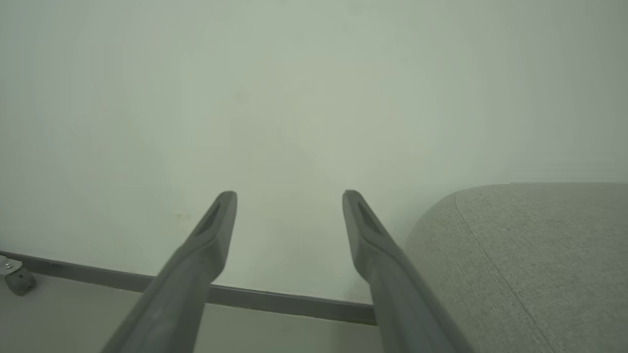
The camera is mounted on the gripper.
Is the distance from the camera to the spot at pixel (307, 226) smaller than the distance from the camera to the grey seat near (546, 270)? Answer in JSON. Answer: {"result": false}
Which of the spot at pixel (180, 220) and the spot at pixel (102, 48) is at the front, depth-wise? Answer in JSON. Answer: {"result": "spot at pixel (102, 48)"}
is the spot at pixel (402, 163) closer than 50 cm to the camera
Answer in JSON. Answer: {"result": true}
